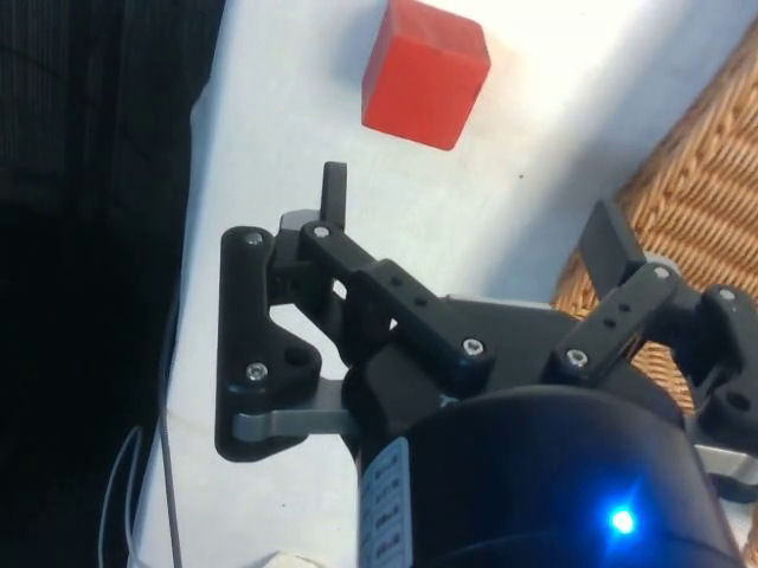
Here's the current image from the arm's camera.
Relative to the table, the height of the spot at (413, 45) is 2.0 inches.
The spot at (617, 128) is 0.0 inches above the table.
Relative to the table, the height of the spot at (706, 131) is 2.3 inches.
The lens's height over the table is 14.6 inches.
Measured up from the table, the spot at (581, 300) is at 2.6 inches.
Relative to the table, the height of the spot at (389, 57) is 2.0 inches.
